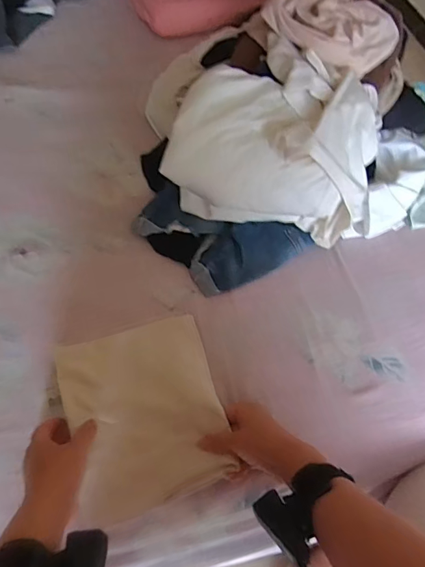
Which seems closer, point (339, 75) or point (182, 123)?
point (182, 123)

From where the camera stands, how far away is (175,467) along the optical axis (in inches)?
21.72

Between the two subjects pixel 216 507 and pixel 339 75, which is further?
pixel 339 75

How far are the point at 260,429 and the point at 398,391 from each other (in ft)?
0.718

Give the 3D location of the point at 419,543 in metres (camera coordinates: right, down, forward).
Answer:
(0.174, 0.219, 0.371)

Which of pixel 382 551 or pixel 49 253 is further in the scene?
pixel 49 253

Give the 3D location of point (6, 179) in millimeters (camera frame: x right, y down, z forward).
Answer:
(-360, -182, 769)

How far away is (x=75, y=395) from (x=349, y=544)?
35.9 cm

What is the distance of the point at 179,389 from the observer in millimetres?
578

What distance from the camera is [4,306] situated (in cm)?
64.3

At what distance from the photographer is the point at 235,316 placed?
648 mm

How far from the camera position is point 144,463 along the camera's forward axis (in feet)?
1.814

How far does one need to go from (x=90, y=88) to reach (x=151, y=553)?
820 millimetres

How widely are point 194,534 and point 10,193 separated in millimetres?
608

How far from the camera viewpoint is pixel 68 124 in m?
0.834

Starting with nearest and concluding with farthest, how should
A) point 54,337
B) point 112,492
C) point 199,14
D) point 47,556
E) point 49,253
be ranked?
point 47,556 < point 112,492 < point 54,337 < point 49,253 < point 199,14

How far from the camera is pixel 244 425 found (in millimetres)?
554

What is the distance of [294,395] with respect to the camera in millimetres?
601

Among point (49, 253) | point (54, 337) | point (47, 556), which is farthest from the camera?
point (49, 253)

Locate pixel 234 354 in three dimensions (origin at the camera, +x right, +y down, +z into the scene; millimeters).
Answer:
(31, 100, 626)

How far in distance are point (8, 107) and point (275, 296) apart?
63.6cm

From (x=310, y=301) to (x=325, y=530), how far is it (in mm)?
325

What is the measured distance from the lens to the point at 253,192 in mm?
620
